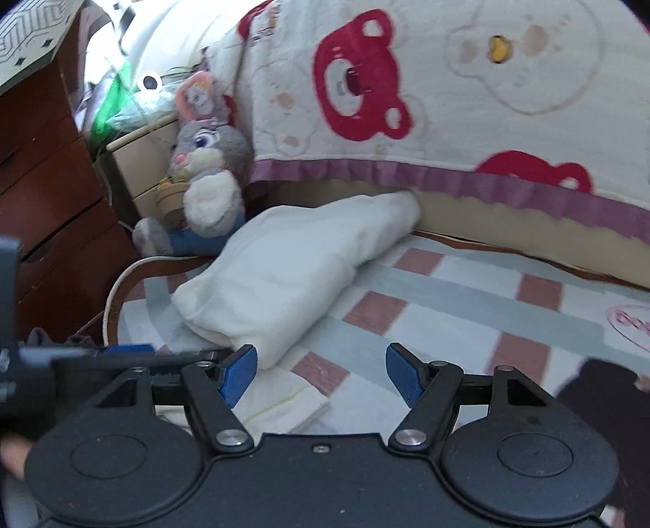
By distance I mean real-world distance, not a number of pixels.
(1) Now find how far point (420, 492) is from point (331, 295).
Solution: About 380 mm apart.
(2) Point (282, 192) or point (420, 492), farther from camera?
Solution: Point (282, 192) is further.
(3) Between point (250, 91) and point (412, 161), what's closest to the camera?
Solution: Point (412, 161).
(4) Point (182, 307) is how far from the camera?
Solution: Estimated at 461 mm.
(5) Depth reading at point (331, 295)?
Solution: That's 422 mm.
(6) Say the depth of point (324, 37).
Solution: About 427 mm from the camera.
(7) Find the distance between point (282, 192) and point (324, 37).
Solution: The distance is about 423 mm.
